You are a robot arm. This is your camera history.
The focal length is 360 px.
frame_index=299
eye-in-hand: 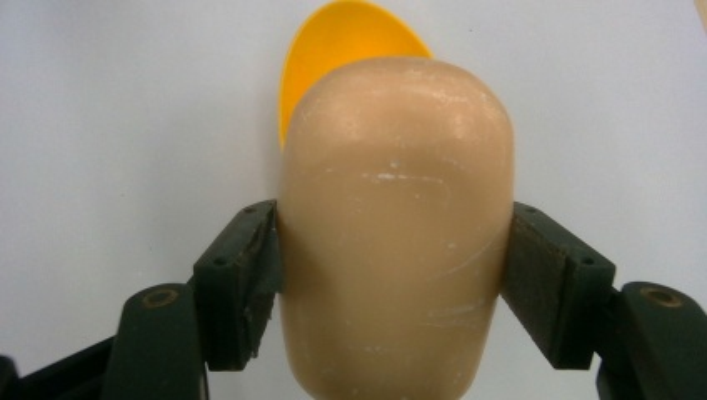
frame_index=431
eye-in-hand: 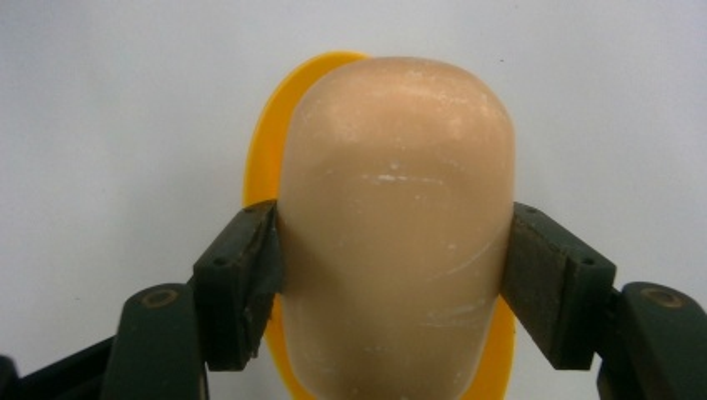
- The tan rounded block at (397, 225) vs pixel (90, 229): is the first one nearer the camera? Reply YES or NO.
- YES
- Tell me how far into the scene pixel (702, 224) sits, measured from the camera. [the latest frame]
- 6.7in
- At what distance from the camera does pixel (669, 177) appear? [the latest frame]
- 6.8in
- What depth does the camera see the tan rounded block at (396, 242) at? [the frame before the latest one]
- 3.2in
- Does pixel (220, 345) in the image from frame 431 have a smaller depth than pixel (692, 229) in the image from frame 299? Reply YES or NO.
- YES
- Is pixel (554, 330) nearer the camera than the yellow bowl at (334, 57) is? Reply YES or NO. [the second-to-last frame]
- YES
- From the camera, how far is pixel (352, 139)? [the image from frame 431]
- 3.1in
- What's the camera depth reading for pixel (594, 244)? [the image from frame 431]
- 6.7in
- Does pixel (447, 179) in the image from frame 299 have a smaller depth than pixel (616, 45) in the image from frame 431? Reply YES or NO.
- YES
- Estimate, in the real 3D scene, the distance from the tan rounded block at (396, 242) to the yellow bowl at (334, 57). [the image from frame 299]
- 5.9in
